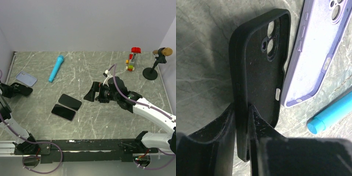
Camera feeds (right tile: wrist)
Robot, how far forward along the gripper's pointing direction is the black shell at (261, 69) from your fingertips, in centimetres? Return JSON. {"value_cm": 2.8}
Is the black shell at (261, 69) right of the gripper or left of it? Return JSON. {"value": "right"}
